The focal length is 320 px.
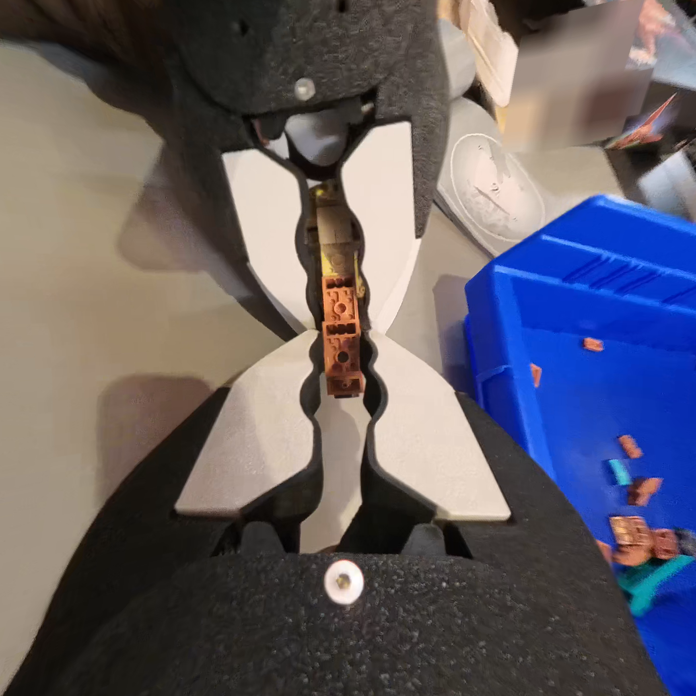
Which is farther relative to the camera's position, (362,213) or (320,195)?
(320,195)

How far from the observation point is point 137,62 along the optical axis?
195 millimetres

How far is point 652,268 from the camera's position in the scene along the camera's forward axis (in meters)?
0.194

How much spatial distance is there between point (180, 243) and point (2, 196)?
0.084 m

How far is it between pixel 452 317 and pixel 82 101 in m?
0.272

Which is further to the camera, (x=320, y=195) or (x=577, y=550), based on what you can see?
(x=320, y=195)

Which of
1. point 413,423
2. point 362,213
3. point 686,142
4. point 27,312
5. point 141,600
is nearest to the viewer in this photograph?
point 141,600

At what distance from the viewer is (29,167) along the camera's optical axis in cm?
17.4

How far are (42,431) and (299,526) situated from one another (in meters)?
0.120

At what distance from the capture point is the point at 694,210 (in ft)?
1.411

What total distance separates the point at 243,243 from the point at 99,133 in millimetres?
147

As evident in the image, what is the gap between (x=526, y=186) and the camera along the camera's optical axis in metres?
0.314

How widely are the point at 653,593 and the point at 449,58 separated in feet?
1.348

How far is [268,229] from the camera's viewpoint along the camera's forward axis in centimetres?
13.3

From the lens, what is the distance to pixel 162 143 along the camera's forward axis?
207 mm

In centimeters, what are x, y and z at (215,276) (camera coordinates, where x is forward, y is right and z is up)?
(18.7, -7.7, 4.1)

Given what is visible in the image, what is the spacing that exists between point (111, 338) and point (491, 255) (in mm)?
270

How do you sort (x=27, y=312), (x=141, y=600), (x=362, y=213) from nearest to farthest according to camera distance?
(x=141, y=600) → (x=362, y=213) → (x=27, y=312)

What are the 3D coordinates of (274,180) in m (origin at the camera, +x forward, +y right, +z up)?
(0.124, -0.028, 0.063)

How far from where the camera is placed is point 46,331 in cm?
15.0

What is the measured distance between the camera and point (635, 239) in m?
0.174

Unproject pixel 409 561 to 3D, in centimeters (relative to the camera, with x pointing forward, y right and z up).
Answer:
(5.2, 1.0, -3.5)

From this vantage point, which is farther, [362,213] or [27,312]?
[27,312]
